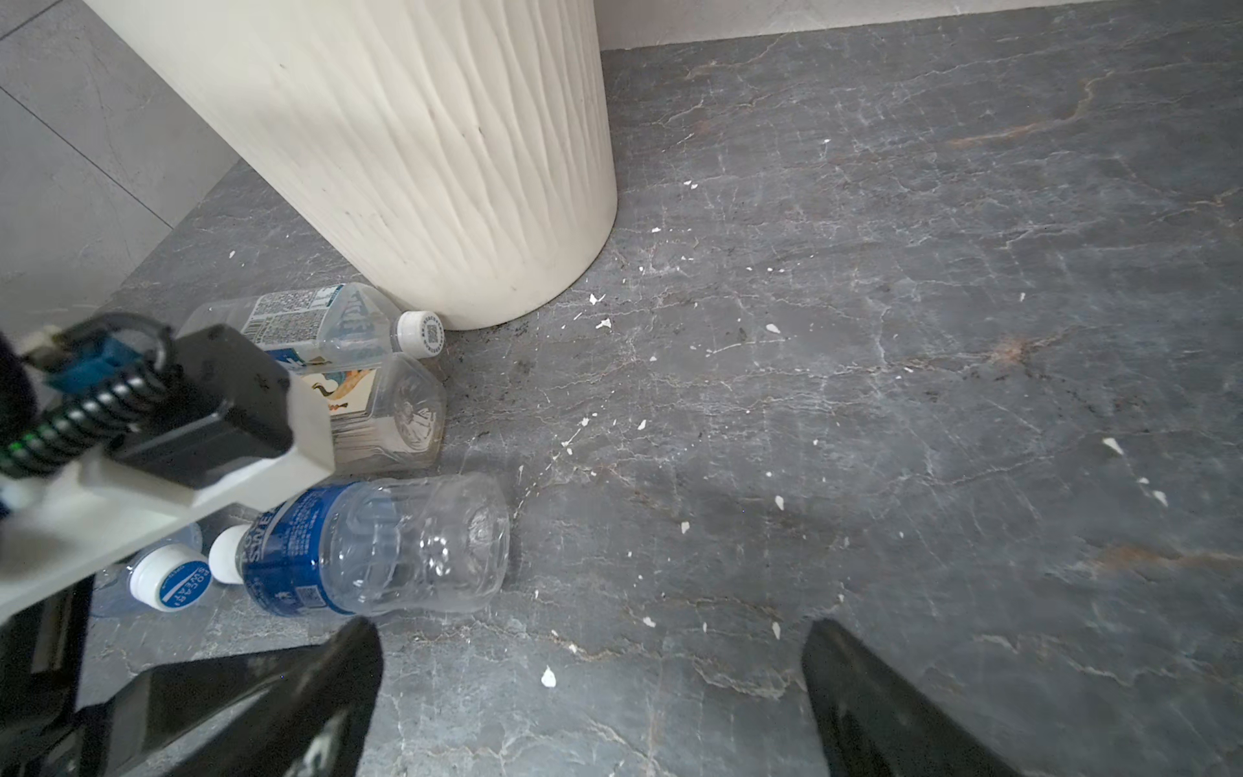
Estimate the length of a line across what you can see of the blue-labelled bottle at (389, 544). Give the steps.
Real span ≈ 15.3 cm
Edge pixels: (210, 551), (508, 541)
Span in the image = √((508 − 210)² + (551 − 541)²) = 298 px
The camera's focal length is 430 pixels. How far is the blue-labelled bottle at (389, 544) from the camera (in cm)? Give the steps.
Distance = focal length × real span ÷ span in the image = 430 × 15.3 ÷ 298 = 22.1 cm
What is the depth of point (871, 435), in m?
0.23
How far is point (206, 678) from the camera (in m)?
0.15
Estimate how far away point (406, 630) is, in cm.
24.1
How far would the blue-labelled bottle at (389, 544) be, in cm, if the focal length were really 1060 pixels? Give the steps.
Distance = focal length × real span ÷ span in the image = 1060 × 15.3 ÷ 298 = 54.4 cm
